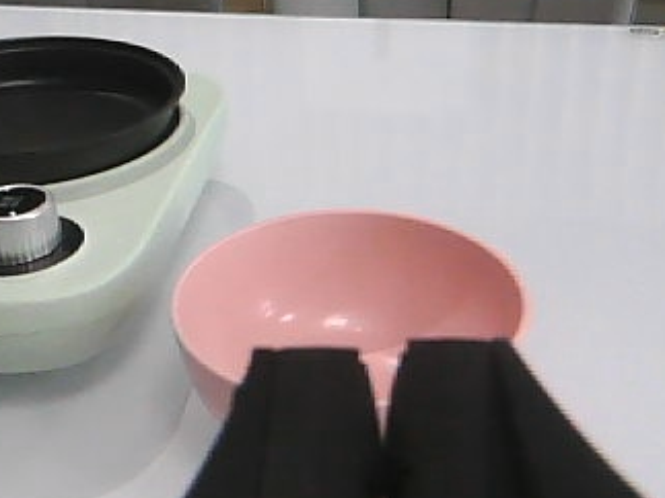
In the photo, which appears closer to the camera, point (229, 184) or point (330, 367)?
point (330, 367)

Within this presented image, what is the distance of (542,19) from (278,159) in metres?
0.74

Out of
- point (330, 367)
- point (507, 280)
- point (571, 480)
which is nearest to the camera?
point (571, 480)

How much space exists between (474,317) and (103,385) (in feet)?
0.51

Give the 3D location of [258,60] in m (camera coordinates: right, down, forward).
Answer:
(-0.058, -0.147, 0.785)

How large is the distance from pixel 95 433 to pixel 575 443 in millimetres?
336

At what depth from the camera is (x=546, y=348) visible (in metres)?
0.45

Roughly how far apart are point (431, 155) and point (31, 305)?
1.037ft

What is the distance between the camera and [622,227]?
553 mm

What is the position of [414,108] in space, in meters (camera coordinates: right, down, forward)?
(0.057, -0.098, 0.699)

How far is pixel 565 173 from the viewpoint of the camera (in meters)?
0.61

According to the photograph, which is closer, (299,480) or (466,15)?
(299,480)

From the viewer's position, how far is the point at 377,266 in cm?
43.2

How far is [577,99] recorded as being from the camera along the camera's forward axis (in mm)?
717

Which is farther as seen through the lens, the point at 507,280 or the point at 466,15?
the point at 466,15

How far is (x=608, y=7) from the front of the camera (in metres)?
1.18

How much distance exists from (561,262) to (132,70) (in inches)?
10.05

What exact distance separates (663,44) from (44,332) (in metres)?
0.61

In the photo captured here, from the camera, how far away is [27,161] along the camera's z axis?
0.45 metres

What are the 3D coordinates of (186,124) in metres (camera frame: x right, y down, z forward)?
(-0.074, -0.063, 0.510)

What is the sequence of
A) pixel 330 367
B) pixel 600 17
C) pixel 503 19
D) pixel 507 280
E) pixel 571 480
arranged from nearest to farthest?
pixel 571 480 → pixel 330 367 → pixel 507 280 → pixel 600 17 → pixel 503 19

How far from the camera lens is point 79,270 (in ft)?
1.29

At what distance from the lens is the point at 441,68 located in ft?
2.53
